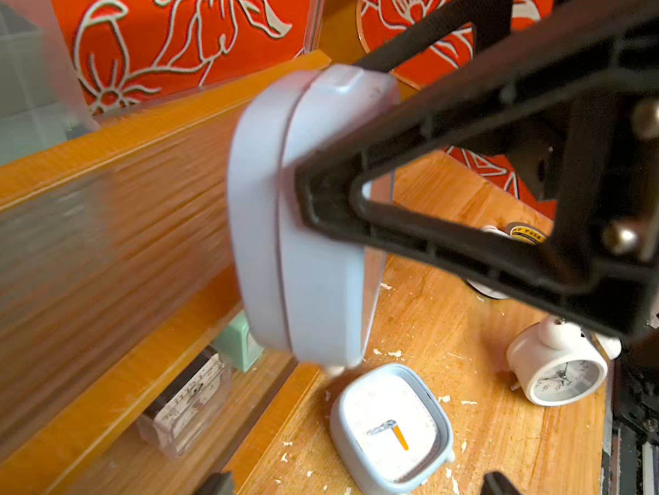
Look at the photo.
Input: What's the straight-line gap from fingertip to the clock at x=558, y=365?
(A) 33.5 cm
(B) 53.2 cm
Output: (A) 33.5 cm
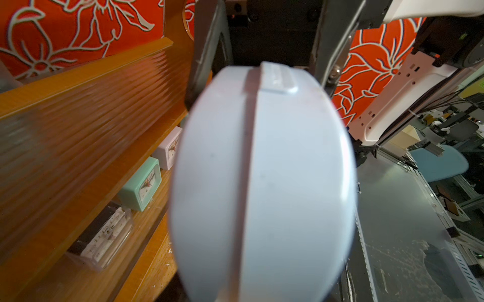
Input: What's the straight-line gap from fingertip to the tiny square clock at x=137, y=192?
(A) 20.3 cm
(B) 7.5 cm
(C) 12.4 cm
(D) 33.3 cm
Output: (A) 20.3 cm
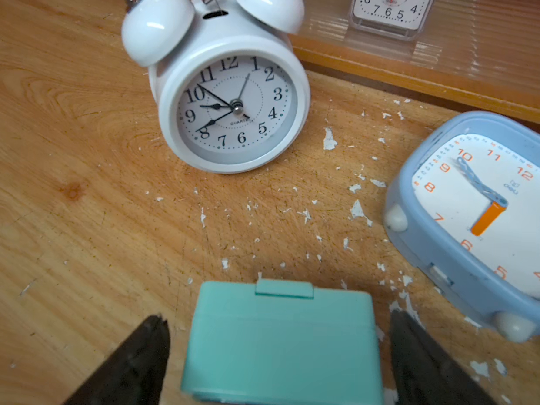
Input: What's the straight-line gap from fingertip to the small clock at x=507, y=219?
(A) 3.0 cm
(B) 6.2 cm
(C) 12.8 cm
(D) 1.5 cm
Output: (C) 12.8 cm
